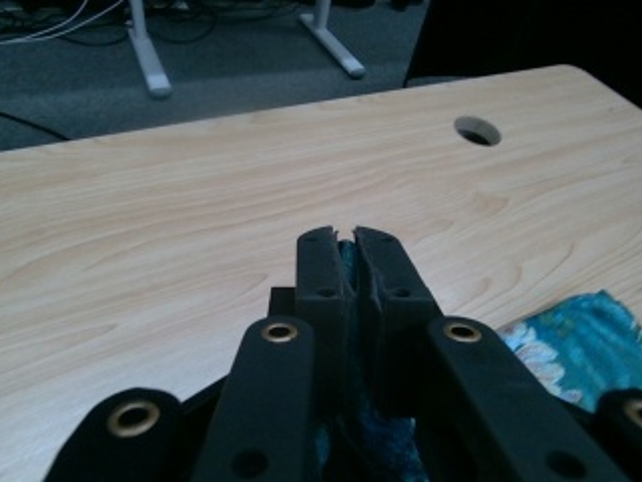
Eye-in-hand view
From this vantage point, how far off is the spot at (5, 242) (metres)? Looks like 0.273 m.
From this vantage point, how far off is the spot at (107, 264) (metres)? Looks like 0.277 m.
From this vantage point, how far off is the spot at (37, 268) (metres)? Looks like 0.266 m.
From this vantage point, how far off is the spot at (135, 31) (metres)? Looks like 1.496 m.
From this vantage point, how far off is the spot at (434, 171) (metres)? Looks like 0.400 m.
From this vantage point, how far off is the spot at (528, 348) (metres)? Looks like 0.275 m.
